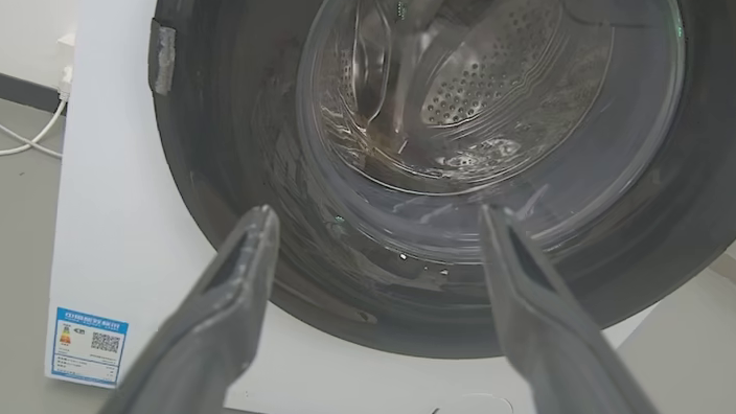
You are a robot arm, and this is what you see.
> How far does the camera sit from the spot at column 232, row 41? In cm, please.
In camera coordinates, the spot at column 232, row 41 has a depth of 35.6 centimetres.
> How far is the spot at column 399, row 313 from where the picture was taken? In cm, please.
Along the camera's viewing axis, the spot at column 399, row 313 is 49.2 centimetres out.
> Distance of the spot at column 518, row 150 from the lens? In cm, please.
In this image, the depth of the spot at column 518, row 150 is roughly 49.2 centimetres.
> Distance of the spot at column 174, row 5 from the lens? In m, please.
The estimated depth of the spot at column 174, row 5 from the camera is 0.336 metres.
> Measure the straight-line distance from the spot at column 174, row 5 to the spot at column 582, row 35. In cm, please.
The distance separating the spot at column 174, row 5 and the spot at column 582, row 35 is roughly 31.9 centimetres.
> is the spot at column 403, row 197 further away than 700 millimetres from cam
no
